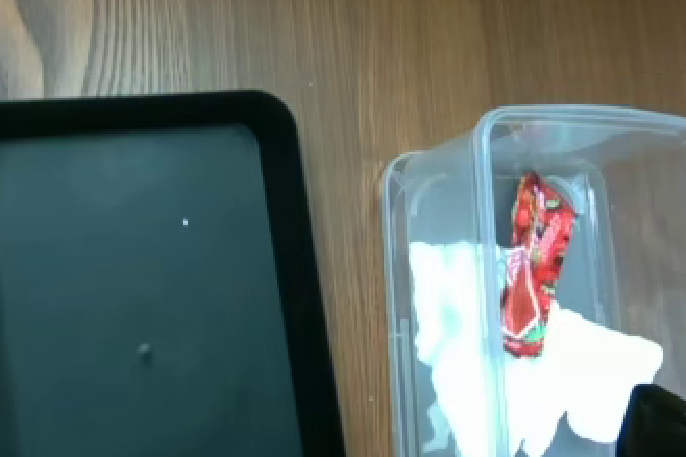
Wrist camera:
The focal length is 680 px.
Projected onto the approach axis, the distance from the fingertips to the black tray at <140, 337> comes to 22.6 centimetres.
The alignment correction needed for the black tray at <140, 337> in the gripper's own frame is 8.6 centimetres left and 16.9 centimetres down.
